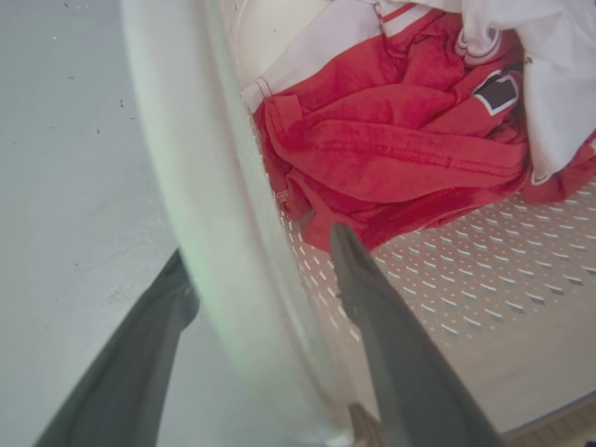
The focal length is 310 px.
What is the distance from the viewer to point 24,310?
0.729ft

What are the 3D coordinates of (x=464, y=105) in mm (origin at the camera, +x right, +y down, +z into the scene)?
(99, -70, 184)

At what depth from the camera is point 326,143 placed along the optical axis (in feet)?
0.620

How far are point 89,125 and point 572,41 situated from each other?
0.291m

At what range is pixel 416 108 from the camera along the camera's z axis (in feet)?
0.608

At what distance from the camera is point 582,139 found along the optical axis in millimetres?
183

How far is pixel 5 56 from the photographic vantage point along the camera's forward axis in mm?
167

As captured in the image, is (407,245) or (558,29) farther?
(407,245)

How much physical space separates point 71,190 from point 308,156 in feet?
0.549

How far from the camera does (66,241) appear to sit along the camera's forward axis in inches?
8.36

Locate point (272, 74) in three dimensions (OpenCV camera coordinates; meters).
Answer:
(-0.016, -0.094, 0.189)

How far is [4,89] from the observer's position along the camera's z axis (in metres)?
0.173

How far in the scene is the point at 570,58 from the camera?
16.6 cm

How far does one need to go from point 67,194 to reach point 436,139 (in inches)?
9.66

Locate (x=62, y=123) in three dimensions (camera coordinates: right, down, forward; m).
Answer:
(-0.155, -0.066, 0.186)

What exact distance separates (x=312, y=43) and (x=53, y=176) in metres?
0.196

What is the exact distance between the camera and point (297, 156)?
0.193 metres

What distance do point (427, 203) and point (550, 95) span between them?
8.9 cm

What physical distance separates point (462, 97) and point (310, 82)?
9.4cm
